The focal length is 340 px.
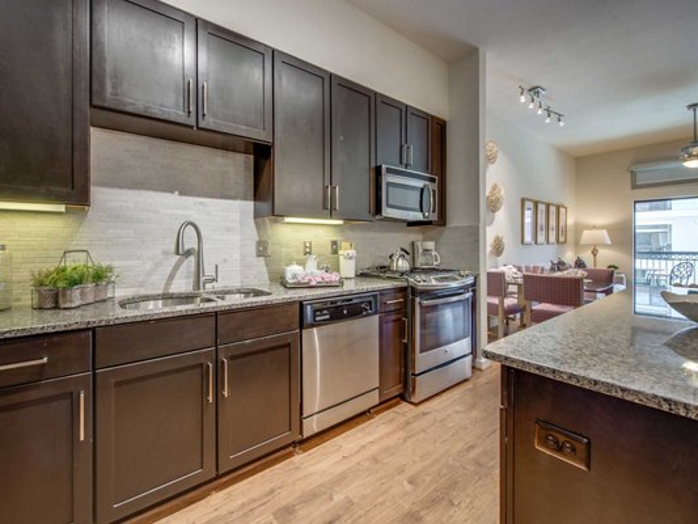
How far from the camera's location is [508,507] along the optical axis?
97cm

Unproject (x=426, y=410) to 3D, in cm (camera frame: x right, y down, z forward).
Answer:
(57, 110, 255)

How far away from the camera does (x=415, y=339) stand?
259 cm

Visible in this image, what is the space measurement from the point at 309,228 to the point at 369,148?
0.81 m

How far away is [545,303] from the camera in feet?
13.2

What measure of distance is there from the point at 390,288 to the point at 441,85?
2413 mm

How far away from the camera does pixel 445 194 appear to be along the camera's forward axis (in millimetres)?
3531

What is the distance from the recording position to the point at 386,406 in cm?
258

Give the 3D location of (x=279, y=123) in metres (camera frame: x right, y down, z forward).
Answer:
(-0.46, -0.90, 2.22)

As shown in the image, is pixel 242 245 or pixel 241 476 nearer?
pixel 241 476

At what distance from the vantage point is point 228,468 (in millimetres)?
1711

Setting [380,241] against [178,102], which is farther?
[380,241]

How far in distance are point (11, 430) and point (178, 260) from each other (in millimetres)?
1127

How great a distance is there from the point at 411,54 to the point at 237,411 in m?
3.45

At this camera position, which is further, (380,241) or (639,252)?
(639,252)

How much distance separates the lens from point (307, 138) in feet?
7.78

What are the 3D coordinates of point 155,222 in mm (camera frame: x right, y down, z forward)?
(-1165, -239, 2023)

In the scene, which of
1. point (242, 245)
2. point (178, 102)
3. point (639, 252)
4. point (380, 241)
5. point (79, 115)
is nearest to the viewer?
point (79, 115)

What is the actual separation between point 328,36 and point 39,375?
111 inches

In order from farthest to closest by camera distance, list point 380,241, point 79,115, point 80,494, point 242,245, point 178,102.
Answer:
point 380,241 > point 242,245 > point 178,102 > point 79,115 > point 80,494

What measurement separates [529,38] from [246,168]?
115 inches

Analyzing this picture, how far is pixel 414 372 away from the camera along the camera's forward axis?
2605mm

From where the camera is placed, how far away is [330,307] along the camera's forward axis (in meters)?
2.11
